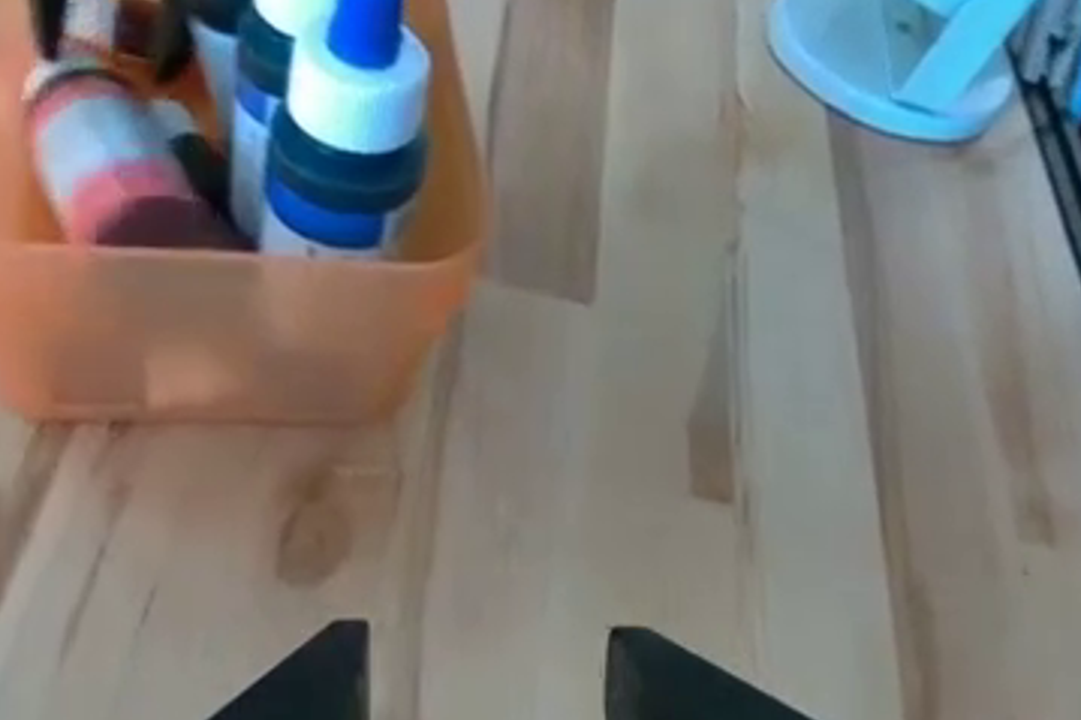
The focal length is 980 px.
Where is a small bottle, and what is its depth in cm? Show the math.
Pixel: (344, 134)
Edge pixels: (287, 99), (422, 114)
Apparent span = sqrt((422 - 287)^2 + (114 - 99)^2) = 136 px
Real span: about 3.0 cm
Depth = focal length * real span / apparent span = 980 * 3.0 / 136 = 21.6 cm
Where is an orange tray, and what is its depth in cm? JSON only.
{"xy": [112, 332], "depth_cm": 21.4}
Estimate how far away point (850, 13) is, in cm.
40.3
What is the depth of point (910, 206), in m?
0.36
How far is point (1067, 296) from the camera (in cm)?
35.0
